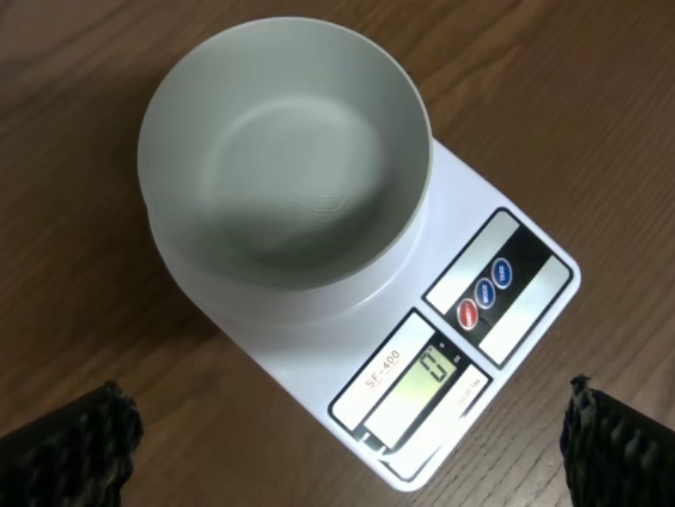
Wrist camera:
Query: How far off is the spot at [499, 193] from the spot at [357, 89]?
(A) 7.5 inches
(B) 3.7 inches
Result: (B)
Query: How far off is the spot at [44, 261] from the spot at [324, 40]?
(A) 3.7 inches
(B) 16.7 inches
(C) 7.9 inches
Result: (C)
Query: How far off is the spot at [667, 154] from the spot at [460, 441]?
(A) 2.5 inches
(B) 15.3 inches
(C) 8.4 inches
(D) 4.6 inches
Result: (C)
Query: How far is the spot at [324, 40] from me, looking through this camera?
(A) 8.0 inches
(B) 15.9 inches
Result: (A)
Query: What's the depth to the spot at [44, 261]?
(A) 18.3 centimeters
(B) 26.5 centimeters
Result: (B)
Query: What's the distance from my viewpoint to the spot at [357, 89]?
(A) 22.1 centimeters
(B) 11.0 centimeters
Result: (A)
